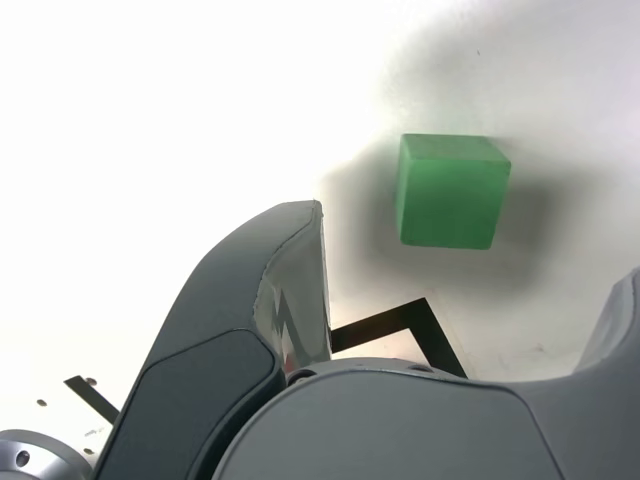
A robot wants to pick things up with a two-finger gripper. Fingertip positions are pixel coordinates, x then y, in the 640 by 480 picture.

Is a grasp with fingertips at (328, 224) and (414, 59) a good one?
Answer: No

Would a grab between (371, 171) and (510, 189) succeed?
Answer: Yes

